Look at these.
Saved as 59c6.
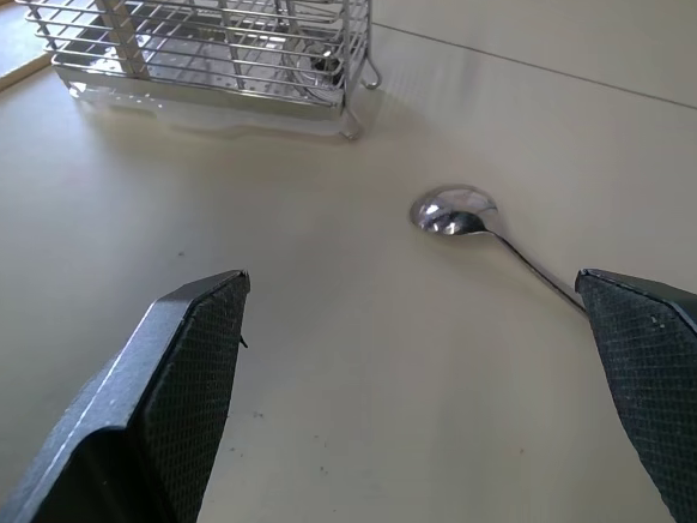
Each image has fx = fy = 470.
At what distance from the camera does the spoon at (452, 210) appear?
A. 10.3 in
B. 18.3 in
A.
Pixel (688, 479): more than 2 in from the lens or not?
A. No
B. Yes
B.
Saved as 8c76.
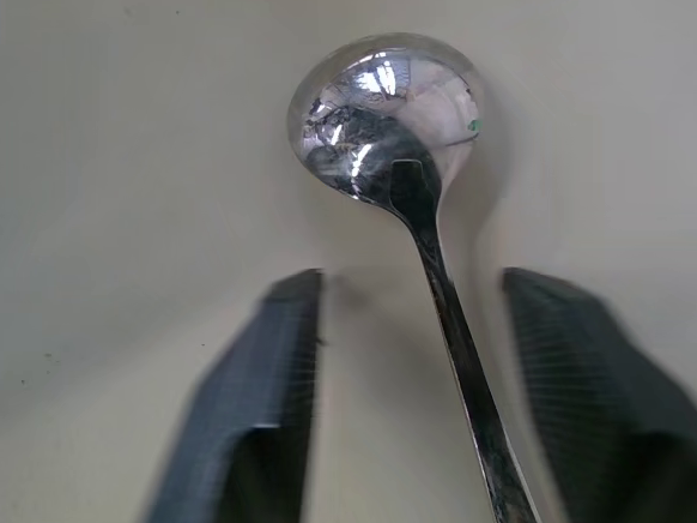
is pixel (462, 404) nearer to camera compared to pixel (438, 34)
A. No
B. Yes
B.
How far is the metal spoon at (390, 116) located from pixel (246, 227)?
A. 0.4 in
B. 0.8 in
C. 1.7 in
C.
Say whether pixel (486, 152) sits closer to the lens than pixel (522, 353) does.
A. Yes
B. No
B.
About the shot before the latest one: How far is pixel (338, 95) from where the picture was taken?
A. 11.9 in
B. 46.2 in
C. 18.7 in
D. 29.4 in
A.
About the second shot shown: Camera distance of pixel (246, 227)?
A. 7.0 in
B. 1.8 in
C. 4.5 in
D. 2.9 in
C.
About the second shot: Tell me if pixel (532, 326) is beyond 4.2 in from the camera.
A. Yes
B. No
B.
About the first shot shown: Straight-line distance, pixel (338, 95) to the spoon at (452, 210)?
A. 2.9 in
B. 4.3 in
B.
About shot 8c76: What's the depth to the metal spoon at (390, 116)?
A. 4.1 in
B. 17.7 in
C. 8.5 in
A.
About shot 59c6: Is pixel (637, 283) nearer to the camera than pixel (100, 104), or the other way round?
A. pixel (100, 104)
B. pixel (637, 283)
B.
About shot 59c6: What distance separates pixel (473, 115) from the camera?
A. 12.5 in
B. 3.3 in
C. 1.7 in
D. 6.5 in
A.
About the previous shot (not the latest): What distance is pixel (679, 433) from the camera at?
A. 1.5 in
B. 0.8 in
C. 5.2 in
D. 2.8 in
D.
